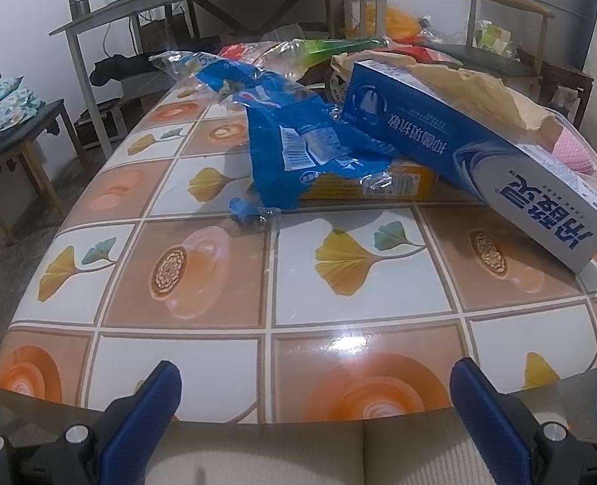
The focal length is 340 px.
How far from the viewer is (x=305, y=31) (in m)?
1.422

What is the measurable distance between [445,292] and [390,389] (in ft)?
0.216

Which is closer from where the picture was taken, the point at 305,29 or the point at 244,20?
the point at 305,29

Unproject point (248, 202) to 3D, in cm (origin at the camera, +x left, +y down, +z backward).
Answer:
(3.6, -2.9, -24.0)

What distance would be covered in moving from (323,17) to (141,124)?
1677 millimetres

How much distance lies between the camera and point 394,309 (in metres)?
0.168

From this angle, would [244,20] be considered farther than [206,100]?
Yes

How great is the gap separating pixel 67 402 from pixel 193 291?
98mm

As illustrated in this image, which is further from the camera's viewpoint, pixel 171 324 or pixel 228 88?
pixel 228 88

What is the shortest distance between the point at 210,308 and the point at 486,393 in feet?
0.459

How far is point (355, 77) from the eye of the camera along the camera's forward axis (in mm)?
212

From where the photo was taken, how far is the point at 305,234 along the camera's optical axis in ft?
0.705

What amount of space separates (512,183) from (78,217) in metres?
0.331

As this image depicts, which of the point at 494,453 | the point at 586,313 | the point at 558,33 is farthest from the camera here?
the point at 558,33

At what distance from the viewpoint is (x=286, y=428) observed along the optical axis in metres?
0.134

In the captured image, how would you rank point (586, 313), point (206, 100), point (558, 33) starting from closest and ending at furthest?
point (586, 313)
point (206, 100)
point (558, 33)

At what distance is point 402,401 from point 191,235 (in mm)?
165

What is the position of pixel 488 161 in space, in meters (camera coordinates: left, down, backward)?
(-0.117, -0.053, -0.182)

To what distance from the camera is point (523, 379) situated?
0.445 ft

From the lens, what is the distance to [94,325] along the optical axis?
16.4 cm

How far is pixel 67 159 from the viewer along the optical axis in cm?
148.7

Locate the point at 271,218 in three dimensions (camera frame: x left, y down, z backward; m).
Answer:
(0.019, -0.016, -0.229)

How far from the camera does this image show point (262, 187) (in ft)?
0.699
